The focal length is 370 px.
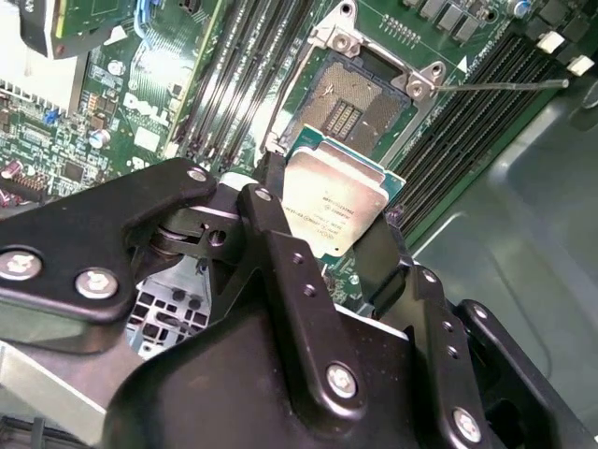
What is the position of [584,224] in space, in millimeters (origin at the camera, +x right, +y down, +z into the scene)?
(123, 1, 157)

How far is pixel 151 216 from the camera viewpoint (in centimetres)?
8.3

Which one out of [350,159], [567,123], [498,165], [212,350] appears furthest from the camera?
[498,165]

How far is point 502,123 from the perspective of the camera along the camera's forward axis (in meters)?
0.202

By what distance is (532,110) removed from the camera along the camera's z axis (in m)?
0.201

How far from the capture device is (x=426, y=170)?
0.222m

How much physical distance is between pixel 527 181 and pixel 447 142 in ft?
0.153

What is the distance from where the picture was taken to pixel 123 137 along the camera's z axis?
0.220 meters

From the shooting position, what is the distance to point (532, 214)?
0.183 metres

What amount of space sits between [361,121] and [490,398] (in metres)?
0.151

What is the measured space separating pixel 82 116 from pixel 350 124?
15.5 cm

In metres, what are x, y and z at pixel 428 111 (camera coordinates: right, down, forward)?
(0.072, -0.061, 0.203)

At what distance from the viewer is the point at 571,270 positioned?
0.152 metres

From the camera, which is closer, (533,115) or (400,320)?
(400,320)

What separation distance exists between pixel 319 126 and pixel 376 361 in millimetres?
155

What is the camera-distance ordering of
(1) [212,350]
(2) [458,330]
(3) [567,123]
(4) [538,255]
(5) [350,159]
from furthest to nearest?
(3) [567,123]
(4) [538,255]
(5) [350,159]
(2) [458,330]
(1) [212,350]

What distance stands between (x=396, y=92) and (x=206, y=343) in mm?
174

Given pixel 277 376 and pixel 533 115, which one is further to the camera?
pixel 533 115

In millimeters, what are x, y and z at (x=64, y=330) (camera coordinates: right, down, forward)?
(-36, 17, 56)

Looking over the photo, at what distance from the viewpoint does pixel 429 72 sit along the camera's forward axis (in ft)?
0.625

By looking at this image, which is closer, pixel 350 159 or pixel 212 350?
pixel 212 350

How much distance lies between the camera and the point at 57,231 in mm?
65

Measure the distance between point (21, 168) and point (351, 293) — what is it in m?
0.243
